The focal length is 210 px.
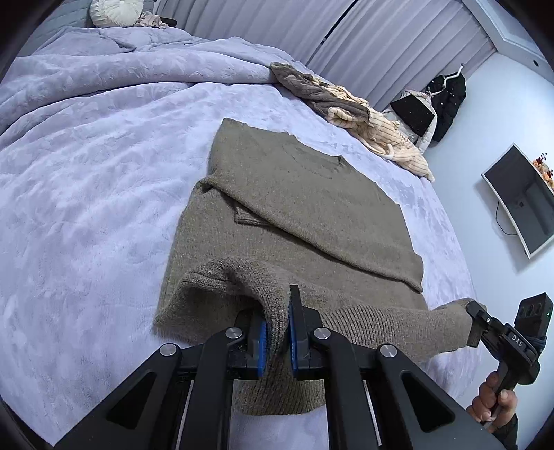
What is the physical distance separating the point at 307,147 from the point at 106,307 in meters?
0.444

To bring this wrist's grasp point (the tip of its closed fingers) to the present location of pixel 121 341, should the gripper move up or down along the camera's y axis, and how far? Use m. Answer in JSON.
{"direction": "down", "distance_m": 0.048}

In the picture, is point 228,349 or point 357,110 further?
point 357,110

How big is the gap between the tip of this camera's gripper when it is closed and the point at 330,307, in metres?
0.038

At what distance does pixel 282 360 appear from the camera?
94 millimetres

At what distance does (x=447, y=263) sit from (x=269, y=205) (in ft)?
1.816

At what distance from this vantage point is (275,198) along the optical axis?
0.276 metres

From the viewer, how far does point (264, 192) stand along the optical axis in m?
0.272

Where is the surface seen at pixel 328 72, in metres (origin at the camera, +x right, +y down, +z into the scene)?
(0.409, -1.368, 1.358)

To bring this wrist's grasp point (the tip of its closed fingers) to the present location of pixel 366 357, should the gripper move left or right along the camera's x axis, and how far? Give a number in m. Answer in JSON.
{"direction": "right", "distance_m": 0.034}

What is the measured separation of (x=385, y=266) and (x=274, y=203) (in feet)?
0.654

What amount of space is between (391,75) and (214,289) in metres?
2.137

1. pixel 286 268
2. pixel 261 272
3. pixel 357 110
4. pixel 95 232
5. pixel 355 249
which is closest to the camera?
pixel 261 272

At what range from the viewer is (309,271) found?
0.812 feet

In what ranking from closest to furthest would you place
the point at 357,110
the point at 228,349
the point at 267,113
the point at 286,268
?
the point at 228,349, the point at 286,268, the point at 267,113, the point at 357,110

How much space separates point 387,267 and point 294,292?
0.855 ft

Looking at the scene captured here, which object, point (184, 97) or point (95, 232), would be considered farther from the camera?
point (184, 97)

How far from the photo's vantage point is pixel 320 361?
6.8cm

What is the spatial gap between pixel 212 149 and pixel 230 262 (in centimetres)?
23.7

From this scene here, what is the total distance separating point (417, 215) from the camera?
0.539 m

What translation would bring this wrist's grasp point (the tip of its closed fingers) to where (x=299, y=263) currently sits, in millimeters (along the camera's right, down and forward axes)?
(24, -3, 117)

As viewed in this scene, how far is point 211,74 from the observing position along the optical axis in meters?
0.416

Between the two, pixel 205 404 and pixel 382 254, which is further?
pixel 382 254

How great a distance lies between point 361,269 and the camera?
0.941 feet

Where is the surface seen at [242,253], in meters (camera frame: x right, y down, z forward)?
(-0.038, 0.017, 0.224)

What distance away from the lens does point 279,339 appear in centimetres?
9.2

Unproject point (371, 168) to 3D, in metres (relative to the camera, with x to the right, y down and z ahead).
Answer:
(0.247, -0.183, 0.517)
